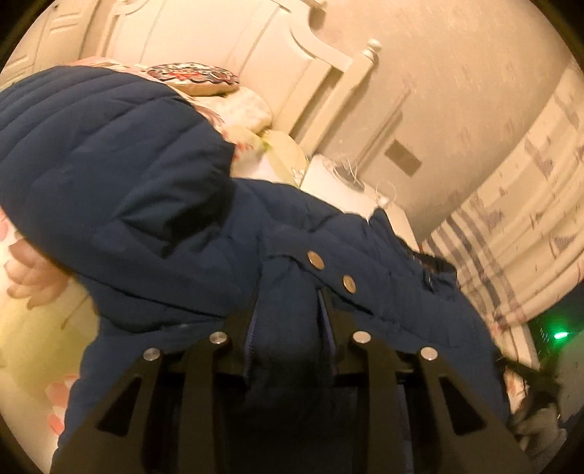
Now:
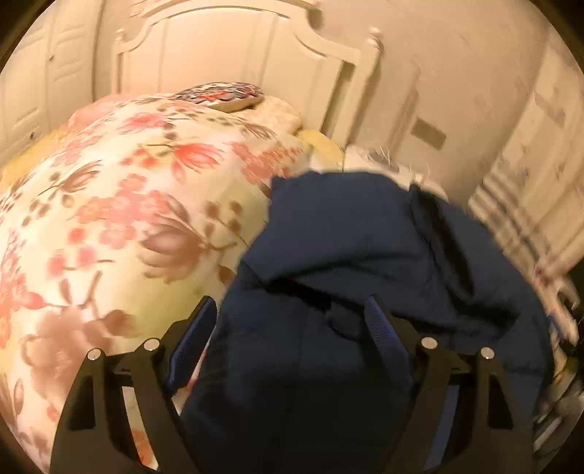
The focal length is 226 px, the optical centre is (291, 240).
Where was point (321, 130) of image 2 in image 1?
[290, 134]
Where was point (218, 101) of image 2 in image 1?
[188, 81]
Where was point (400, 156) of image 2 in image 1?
[367, 175]
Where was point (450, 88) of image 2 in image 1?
[438, 116]
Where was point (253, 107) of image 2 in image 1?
[224, 95]
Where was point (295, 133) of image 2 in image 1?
[260, 131]
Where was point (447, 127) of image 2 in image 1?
[424, 155]
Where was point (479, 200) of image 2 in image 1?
[443, 234]
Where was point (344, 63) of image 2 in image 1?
[332, 68]
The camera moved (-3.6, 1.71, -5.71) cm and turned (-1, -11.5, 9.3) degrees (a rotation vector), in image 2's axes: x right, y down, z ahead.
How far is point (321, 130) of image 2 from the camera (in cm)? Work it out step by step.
Same point in image 1: (290, 134)
Lens distortion: too large to triangulate
Depth ≈ 91.2 cm
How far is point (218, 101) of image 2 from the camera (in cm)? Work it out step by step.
Same point in image 1: (188, 81)
Lens distortion: too large to triangulate
Depth ≈ 56.7 cm
